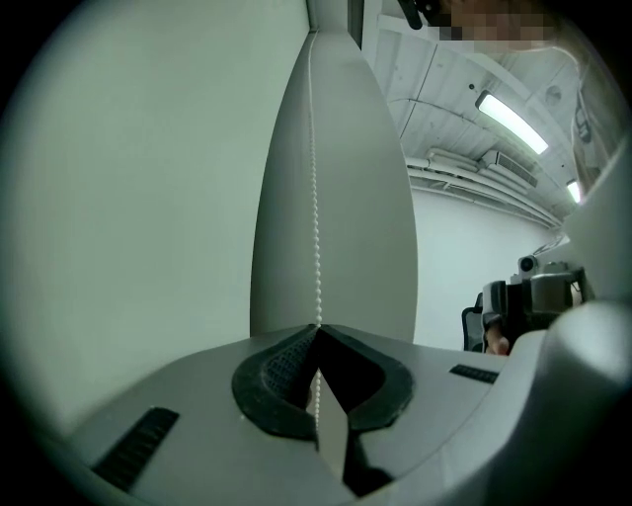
Input: Find the depth of the surface at (304, 315). Round it.
Output: 13 centimeters
Input: What is the depth value of the surface at (448, 254)? Round it.
Output: 164 centimeters
Input: From the camera, how far is the surface at (300, 218)? Round it.
Output: 14 centimeters
Input: Estimate the camera's range to the surface at (320, 181). Round it.
Output: 15 centimeters
Input: Do you think the surface at (382, 290) or the surface at (332, 141) is closer to the camera?
Output: The surface at (382, 290)
Input: how far away is the surface at (319, 140) from the camera in this shot
Round it.
Output: 15 centimeters
Input: distance from the surface at (382, 290) to the surface at (304, 315)? Round it.
Output: 7 centimeters
